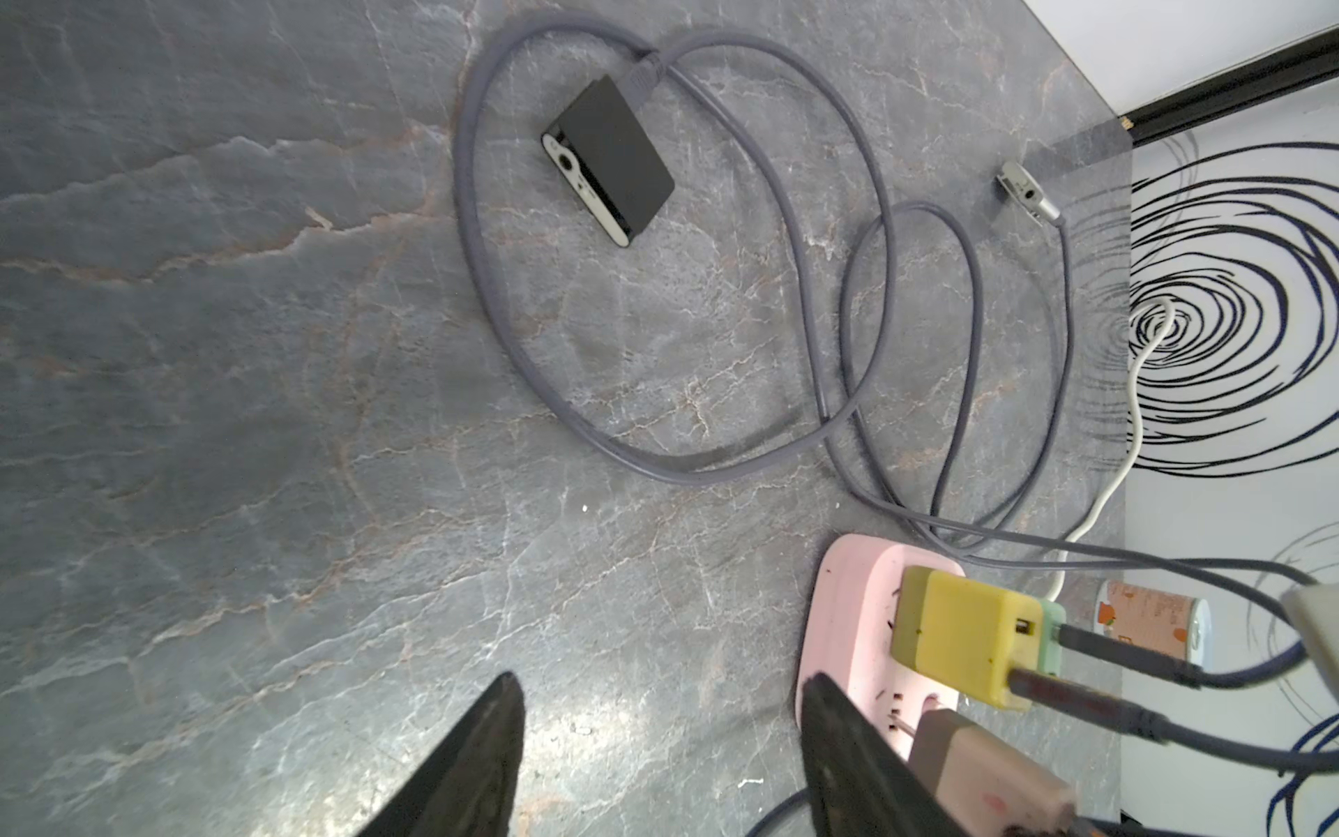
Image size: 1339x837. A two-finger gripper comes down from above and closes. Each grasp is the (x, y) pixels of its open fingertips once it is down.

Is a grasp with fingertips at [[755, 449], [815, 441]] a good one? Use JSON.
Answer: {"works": false, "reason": "slips"}

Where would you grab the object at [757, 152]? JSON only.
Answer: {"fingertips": [[752, 259], [812, 272]]}

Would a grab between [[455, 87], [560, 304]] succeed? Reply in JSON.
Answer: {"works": false, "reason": "misses"}

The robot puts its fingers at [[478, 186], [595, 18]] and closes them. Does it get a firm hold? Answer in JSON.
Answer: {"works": false, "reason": "slips"}

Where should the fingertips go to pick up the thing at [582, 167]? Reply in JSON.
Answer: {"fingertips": [[508, 42], [686, 273]]}

